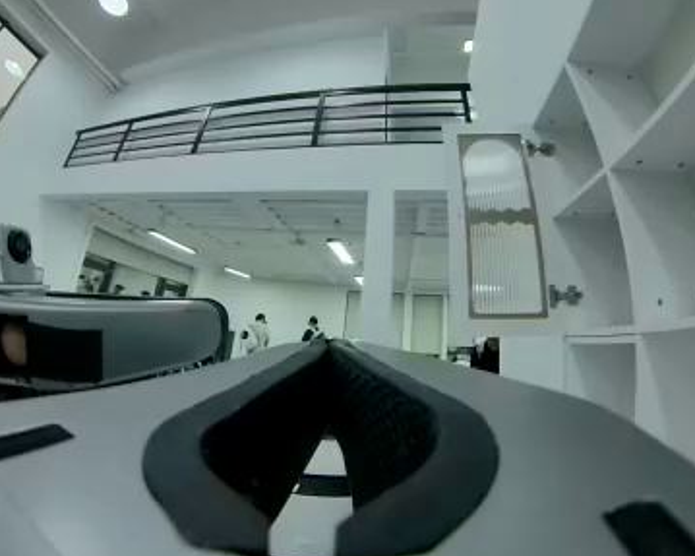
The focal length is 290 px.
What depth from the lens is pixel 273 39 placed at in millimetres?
2913

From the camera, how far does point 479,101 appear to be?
7.075 feet

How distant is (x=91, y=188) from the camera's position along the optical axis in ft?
9.491

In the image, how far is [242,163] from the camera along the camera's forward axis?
2552 mm

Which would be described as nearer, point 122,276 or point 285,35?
point 285,35

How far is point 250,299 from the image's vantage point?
6483 mm

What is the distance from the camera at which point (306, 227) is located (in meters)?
3.704

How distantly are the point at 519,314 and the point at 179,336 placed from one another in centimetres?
79.3

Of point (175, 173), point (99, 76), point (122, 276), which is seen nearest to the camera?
point (175, 173)

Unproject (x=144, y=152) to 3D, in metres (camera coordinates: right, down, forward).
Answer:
(-2.636, -1.490, 3.021)

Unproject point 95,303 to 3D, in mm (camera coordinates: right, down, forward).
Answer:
(-82, 13, 80)

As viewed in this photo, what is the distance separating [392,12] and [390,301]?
3398 millimetres

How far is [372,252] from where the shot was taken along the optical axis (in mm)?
2165

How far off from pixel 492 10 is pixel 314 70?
2.151m

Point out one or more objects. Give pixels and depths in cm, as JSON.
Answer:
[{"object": "door", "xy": [500, 225], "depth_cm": 75.4}]

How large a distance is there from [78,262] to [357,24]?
5.577 metres

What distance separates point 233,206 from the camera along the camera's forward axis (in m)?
3.268

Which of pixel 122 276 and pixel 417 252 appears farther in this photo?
pixel 122 276
